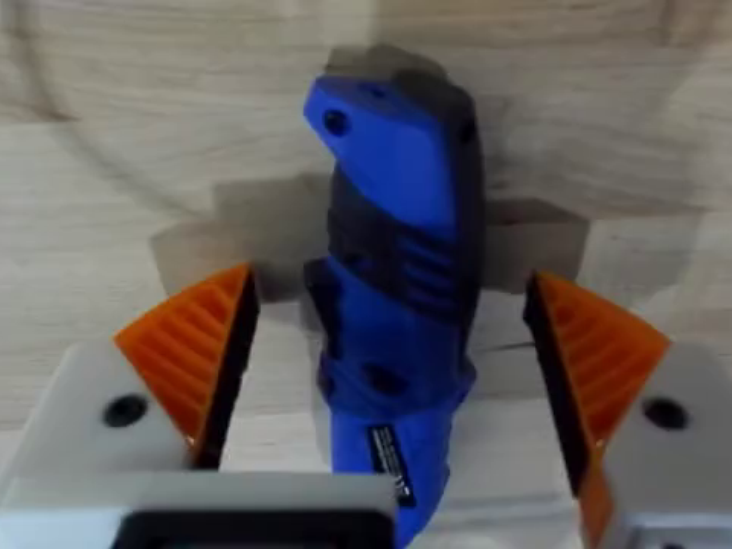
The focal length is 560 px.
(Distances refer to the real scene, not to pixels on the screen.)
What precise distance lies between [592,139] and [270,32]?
102 millimetres

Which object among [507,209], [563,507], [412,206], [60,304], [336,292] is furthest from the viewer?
[563,507]

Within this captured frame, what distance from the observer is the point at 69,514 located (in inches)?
4.11

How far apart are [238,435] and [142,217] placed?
0.380 feet

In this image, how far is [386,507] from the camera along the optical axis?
0.10 meters

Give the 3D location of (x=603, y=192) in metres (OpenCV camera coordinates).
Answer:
(0.080, -0.027, 0.184)

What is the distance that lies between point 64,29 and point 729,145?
0.20 meters

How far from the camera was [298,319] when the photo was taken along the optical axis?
0.21 meters

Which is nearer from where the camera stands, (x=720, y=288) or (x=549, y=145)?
(x=549, y=145)

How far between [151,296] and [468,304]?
0.378ft

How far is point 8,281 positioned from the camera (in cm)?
20.1

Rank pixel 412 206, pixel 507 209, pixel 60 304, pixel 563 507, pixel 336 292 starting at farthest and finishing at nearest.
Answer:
pixel 563 507, pixel 60 304, pixel 507 209, pixel 336 292, pixel 412 206

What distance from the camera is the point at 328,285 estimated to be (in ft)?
0.55

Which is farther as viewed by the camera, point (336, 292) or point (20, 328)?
point (20, 328)

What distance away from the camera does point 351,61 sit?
6.22 inches

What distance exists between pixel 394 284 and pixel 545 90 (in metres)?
0.07

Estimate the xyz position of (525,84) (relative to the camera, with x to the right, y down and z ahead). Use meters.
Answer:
(0.047, -0.056, 0.163)

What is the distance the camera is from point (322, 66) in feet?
0.52

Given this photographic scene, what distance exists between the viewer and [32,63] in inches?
6.18

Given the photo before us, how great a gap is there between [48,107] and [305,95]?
0.07 meters

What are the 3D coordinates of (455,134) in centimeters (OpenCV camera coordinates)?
(2.6, -4.0, 16.0)

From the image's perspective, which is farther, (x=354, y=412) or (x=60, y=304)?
(x=60, y=304)

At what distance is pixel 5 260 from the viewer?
196mm
